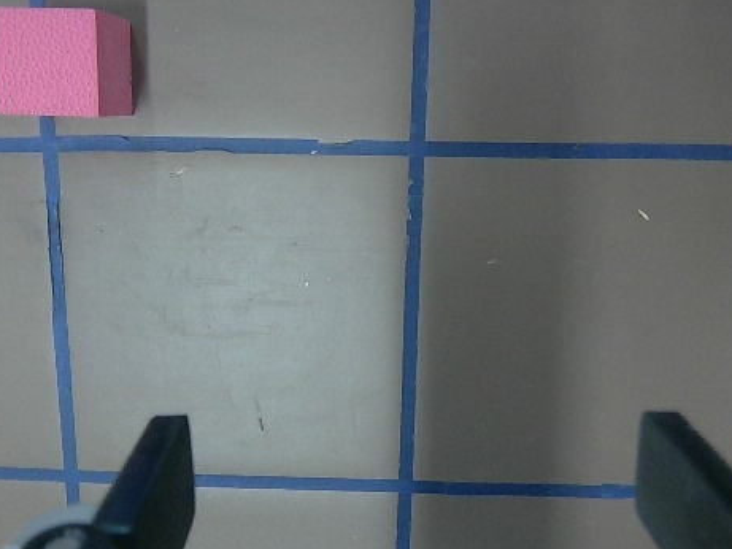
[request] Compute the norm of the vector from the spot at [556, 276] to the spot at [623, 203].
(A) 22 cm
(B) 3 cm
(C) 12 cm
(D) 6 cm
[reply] (D) 6 cm
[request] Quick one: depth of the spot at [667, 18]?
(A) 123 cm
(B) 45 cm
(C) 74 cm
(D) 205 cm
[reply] (B) 45 cm
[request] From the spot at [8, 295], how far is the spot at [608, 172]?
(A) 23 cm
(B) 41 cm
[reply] (B) 41 cm
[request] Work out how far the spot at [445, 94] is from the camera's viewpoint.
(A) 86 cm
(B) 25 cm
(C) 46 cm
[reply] (C) 46 cm
